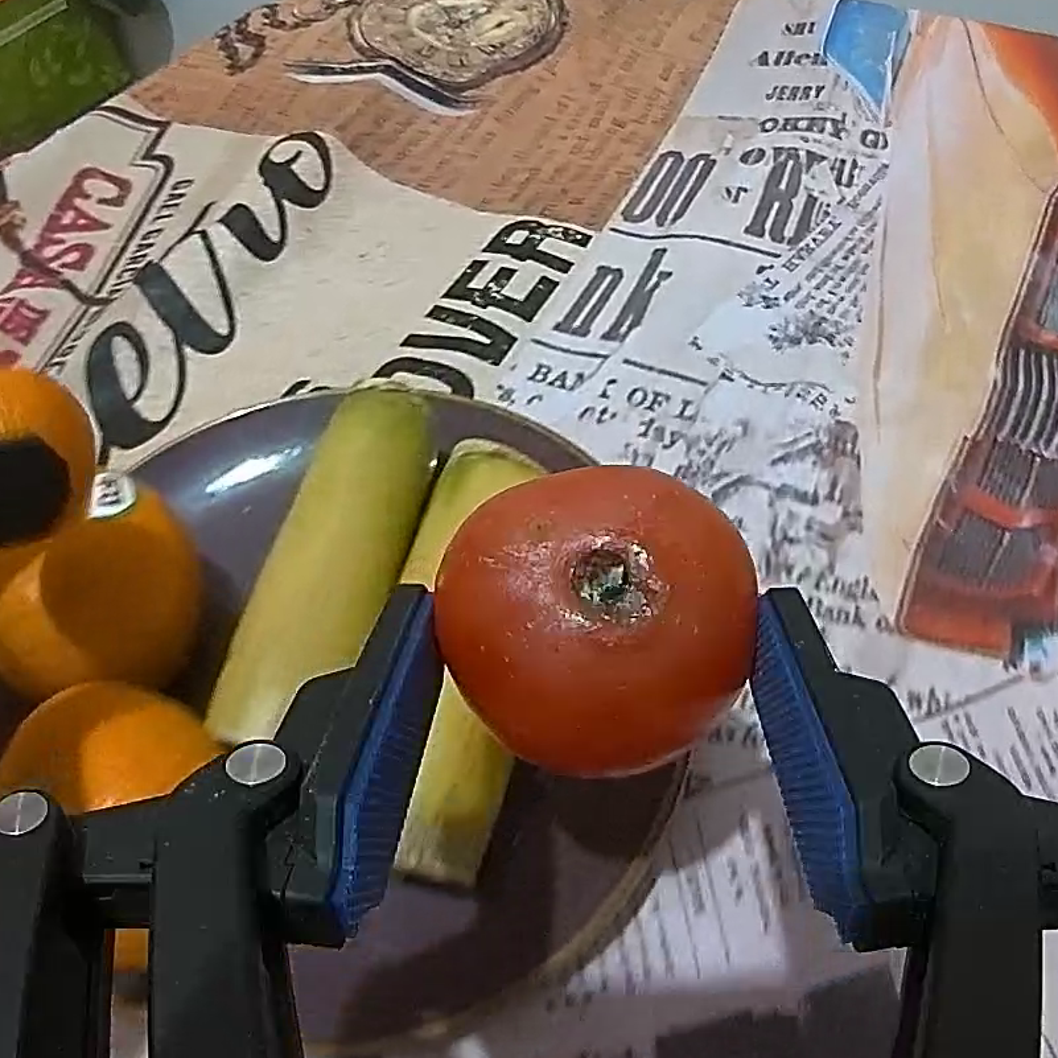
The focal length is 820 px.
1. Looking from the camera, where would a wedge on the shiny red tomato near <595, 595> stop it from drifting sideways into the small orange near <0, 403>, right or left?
Left
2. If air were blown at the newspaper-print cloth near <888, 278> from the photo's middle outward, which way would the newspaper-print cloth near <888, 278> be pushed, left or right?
Right
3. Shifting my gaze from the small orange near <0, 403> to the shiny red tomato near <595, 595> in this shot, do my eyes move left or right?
Right
